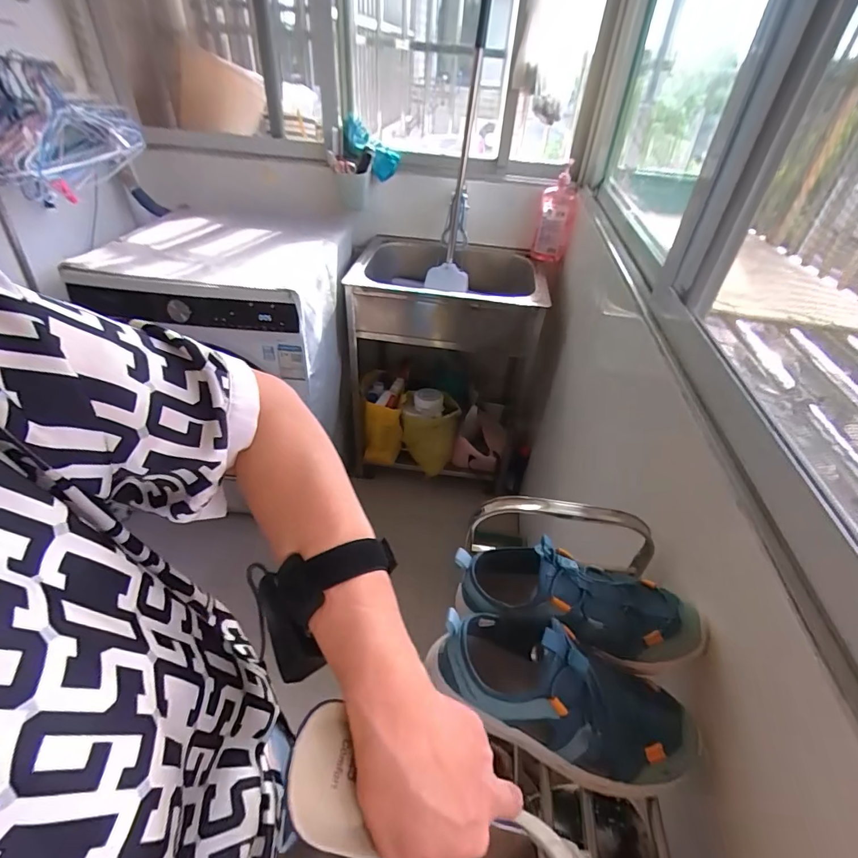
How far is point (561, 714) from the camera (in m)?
0.369
